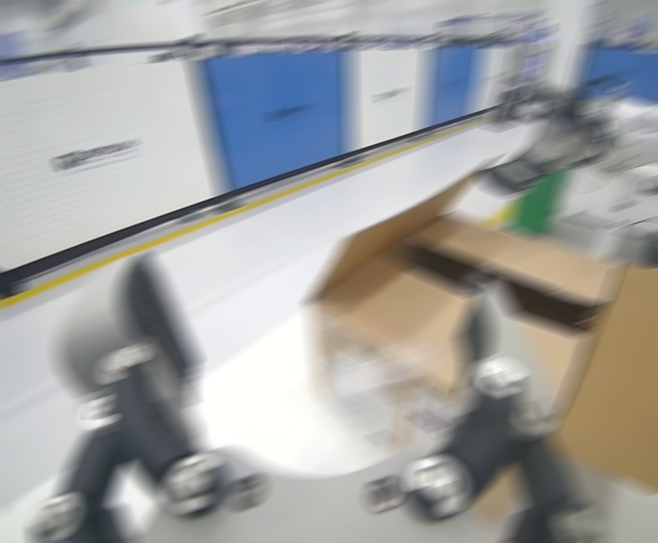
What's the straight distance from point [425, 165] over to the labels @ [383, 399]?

~3.25 m.

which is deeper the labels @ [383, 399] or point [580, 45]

Point [580, 45].

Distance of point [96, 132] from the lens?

~1.79 m.

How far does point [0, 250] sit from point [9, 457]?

~1.27 m.

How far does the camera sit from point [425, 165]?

~3.23 m.

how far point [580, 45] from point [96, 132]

~7.52 m.

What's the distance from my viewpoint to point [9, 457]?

~0.98 m.

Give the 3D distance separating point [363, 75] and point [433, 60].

~1.23 m.

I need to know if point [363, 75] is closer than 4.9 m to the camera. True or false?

True.

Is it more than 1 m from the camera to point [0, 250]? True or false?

True.

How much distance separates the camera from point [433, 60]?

~3.70 m.

